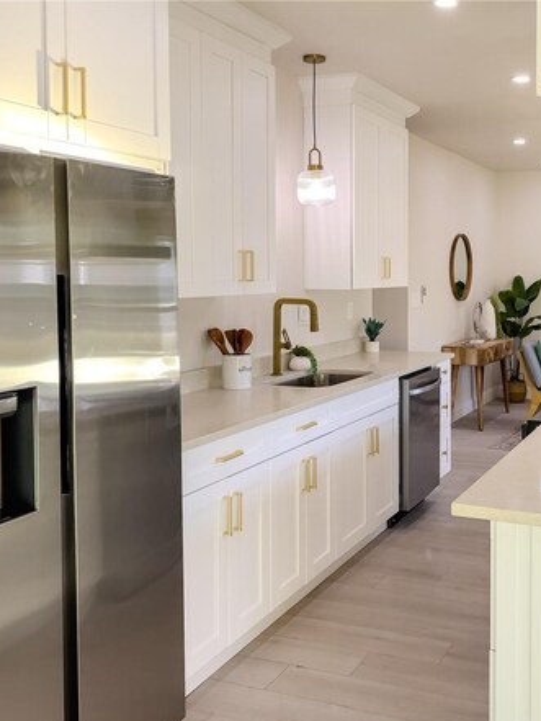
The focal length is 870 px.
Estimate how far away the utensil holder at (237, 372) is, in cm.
402.7
